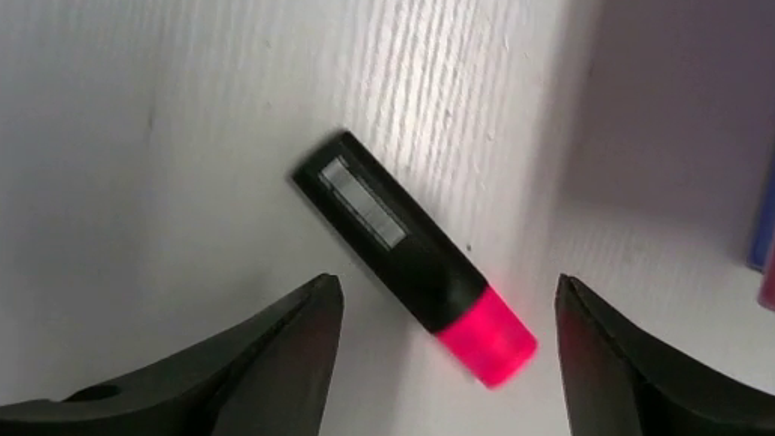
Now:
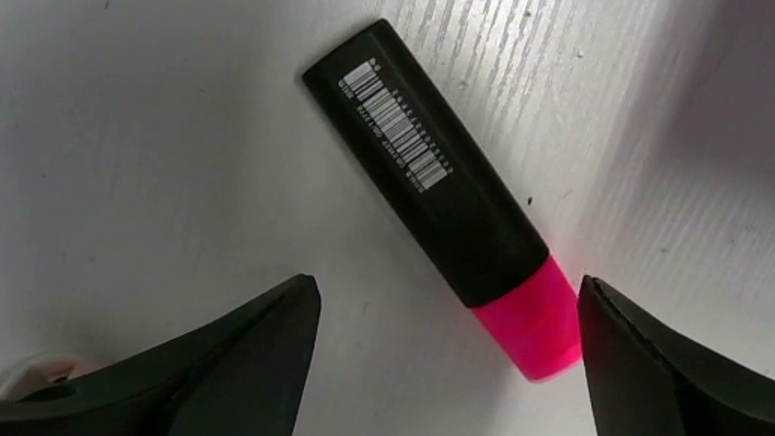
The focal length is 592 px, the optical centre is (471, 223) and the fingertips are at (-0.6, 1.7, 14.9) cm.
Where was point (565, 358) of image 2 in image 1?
[510, 368]
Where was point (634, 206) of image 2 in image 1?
[549, 242]
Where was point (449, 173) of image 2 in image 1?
[407, 234]
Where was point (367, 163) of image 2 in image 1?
[345, 232]
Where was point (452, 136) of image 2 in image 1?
[405, 205]
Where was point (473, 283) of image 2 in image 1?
[433, 313]
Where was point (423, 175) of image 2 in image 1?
[388, 236]
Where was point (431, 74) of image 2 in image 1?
[383, 163]
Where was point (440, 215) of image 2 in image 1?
[403, 265]
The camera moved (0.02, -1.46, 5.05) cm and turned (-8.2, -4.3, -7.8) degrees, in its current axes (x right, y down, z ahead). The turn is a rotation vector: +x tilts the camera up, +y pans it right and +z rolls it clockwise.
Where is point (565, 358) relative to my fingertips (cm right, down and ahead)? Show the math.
Same point in image 1: (510, 368)
Lens distortion: small
With the camera's turn undone = (510, 368) rotated by (8.2, 4.3, 7.8) degrees = (539, 288)
Shift in y = 288 - 358 = -70 px
Pixels from centre = 288 - 223 = 65 px
Depth = (focal length * move down - pixels from centre * move ahead) / shift = (592 * (-1.46) - 65 * 5.05) / (-70) = (-864.32 - 328.25) / (-70) = -1192.57 / (-70) = 17.0 cm
Right of the camera = (x - centre x) * depth / focal length = (565 - 471) * 17.0 / 592 = 2.7 cm
Down from the camera = (y - centre y) * depth / focal length = (358 - 223) * 17.0 / 592 = 3.9 cm
From the fingertips = (right, down, depth) - fingertips = (2.7, 3.9, 17.0) - (-0.6, 1.7, 14.9) = (3.3, 2.2, 2.1) cm
Between the fingers? no
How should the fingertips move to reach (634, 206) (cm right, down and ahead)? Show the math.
Same point in image 1: (549, 242)
Lens distortion: small
With the camera's turn undone = (549, 242) rotated by (8.2, 4.3, 7.8) degrees = (598, 171)
Shift in x = 598 - 634 = -36 px
Pixels from centre = 598 - 471 = 127 px
Depth = (focal length * move right - pixels from centre * move ahead) / shift = (592 * 0.02 - 127 * 5.05) / (-36) = (11.84 - 641.35) / (-36) = -629.51 / (-36) = 17.5 cm
Right of the camera = (x - centre x) * depth / focal length = (634 - 471) * 17.5 / 592 = 4.8 cm
Down from the camera = (y - centre y) * depth / focal length = (206 - 223) * 17.5 / 592 = -0.5 cm
From the fingertips = (right, down, depth) - fingertips = (4.8, -0.5, 17.5) - (-0.6, 1.7, 14.9) = (5.4, -2.2, 2.6) cm
Between the fingers? no
